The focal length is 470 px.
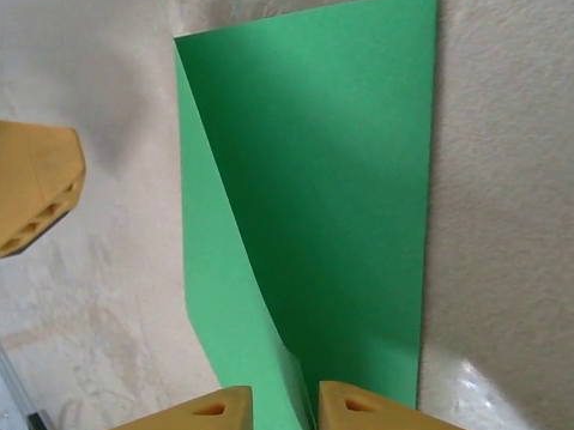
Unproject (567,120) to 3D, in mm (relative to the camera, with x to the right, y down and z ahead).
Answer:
(44, -15, 75)

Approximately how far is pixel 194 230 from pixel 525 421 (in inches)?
4.54

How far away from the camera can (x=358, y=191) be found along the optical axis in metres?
0.11

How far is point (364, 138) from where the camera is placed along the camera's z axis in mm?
104

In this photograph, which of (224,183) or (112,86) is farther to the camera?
(112,86)

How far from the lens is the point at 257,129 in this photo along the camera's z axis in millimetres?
130

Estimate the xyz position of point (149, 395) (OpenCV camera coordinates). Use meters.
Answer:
(-0.070, 0.092, 0.234)

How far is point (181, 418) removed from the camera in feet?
0.24

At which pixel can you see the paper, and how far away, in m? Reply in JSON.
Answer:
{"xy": [322, 189], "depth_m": 0.116}

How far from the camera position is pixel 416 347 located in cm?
10.4

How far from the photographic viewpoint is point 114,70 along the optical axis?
197mm

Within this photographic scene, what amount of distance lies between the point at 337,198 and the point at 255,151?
0.03 m

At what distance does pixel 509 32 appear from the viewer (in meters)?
0.08

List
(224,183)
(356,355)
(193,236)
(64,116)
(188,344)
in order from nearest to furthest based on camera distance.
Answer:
(356,355)
(224,183)
(193,236)
(188,344)
(64,116)

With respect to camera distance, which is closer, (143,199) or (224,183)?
(224,183)

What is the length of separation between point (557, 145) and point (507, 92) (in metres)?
0.01

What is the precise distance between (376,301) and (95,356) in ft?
0.80

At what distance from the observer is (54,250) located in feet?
1.04
